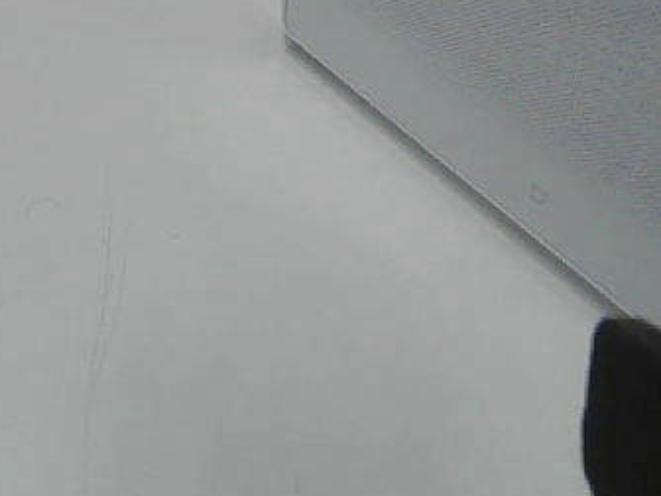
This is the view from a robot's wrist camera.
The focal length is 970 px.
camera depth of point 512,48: 41.0 centimetres
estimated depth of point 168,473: 38.0 centimetres
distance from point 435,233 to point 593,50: 12.3 centimetres
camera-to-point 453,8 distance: 42.6 centimetres
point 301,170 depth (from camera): 48.4 centimetres
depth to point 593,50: 37.9 centimetres
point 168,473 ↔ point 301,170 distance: 17.0 centimetres
